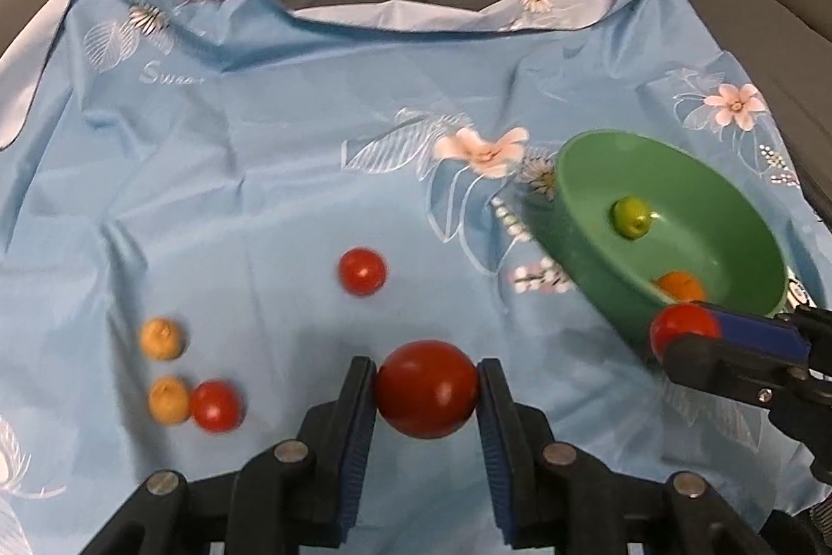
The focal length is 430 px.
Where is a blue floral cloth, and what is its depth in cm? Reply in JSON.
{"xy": [189, 163], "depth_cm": 30.3}
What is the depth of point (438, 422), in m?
0.104
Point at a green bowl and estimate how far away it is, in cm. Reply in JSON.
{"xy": [705, 229], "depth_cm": 34.2}
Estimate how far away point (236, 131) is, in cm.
36.9
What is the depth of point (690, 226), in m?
0.353
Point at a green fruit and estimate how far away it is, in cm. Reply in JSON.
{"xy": [631, 217], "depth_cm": 34.2}
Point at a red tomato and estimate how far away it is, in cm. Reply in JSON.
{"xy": [428, 382], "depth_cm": 10.5}
